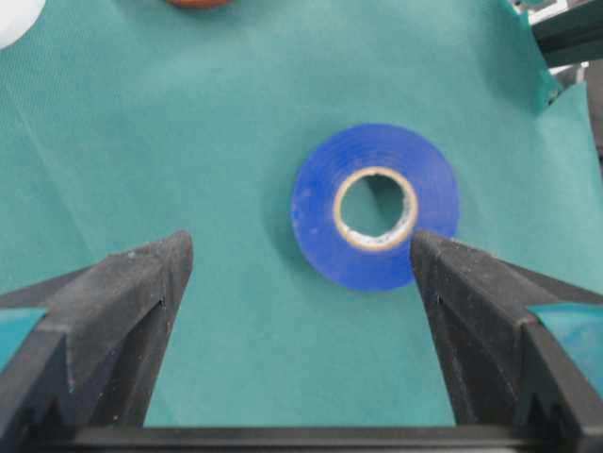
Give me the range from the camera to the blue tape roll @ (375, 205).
Estimated at 28.5 centimetres.
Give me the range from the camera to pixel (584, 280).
Estimated at 29.0 centimetres.
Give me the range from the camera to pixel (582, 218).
Estimated at 28.6 centimetres.
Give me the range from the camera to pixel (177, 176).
Estimated at 28.4 centimetres.
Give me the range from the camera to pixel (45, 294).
Estimated at 11.1 centimetres.
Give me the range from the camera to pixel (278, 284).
Estimated at 29.2 centimetres.
